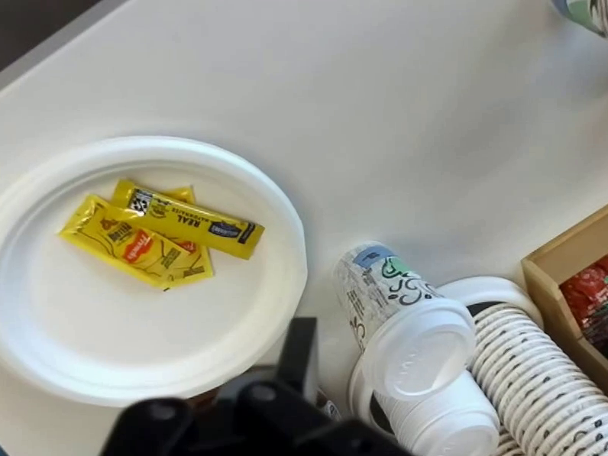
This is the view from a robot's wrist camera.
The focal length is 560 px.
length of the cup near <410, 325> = 0.12 m
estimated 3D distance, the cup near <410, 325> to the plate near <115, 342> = 0.23 m
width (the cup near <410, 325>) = 0.08 m
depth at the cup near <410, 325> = 0.39 m
